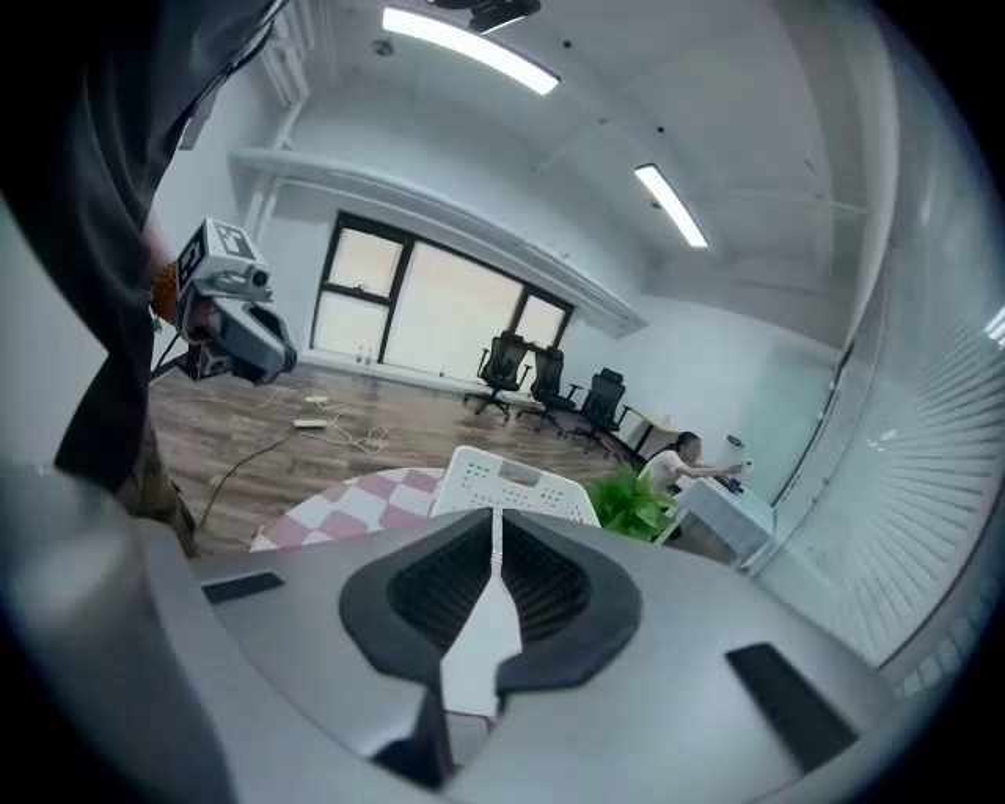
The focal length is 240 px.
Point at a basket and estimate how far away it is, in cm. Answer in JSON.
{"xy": [511, 486], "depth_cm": 42.7}
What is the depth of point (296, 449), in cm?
128.4
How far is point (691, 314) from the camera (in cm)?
285.1
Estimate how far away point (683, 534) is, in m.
1.63
